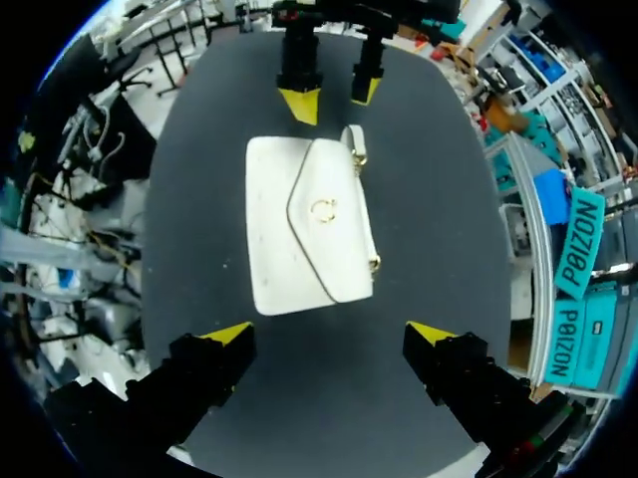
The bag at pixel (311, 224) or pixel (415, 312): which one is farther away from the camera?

pixel (415, 312)

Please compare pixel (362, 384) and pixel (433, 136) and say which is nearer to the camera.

pixel (362, 384)

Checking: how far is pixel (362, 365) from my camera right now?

25.9 centimeters

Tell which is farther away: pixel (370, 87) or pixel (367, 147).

pixel (367, 147)

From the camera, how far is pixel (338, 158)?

24.0 centimeters

